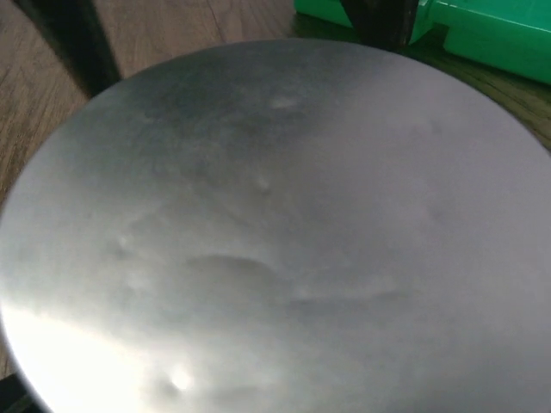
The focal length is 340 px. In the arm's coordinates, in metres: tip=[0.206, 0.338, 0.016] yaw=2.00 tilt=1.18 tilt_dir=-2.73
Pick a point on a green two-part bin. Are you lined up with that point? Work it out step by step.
Green two-part bin: pixel (504, 34)
Where the gripper would land if lowered straight down: (279, 327)
Offset right in the picture ~ 0.117 m
Offset up in the picture ~ 0.145 m
Picture right, in the arm's axes = (cos(yaw), sin(yaw)) = (cos(2.00), sin(2.00)) = (-0.416, 0.909)
Picture up, in the arm's axes = (-sin(yaw), cos(yaw)) = (-0.909, -0.416)
Move = offset right * picture right + offset up * picture up = 0.117 * (-0.416, 0.909) + 0.145 * (-0.909, -0.416) = (-0.180, 0.046) m
New position = tip + move = (0.206, 0.338) + (-0.180, 0.046) = (0.026, 0.384) m
Distance to move = sqrt((-0.180)**2 + 0.046**2) = 0.186 m
Lined up (within 0.02 m)? 0.186 >= 0.02, so no
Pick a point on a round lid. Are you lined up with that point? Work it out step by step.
Round lid: pixel (280, 225)
Where the gripper would land if lowered straight down: (279, 327)
Offset right in the picture ~ -0.002 m
Offset up in the picture ~ -0.008 m (as if seen from straight overhead; perspective puts the point's pixel above the landing spot)
Picture right, in the arm's axes = (cos(yaw), sin(yaw)) = (cos(2.00), sin(2.00)) = (-0.416, 0.909)
Picture up, in the arm's axes = (-sin(yaw), cos(yaw)) = (-0.909, -0.416)
Move = offset right * picture right + offset up * picture up = -0.002 * (-0.416, 0.909) + (-0.008) * (-0.909, -0.416) = (0.008, 0.002) m
New position = tip + move = (0.206, 0.338) + (0.008, 0.002) = (0.214, 0.340) m
Distance to move = sqrt(0.008**2 + 0.002**2) = 0.008 m
Lined up (within 0.02 m)? 0.008 < 0.02, so yes
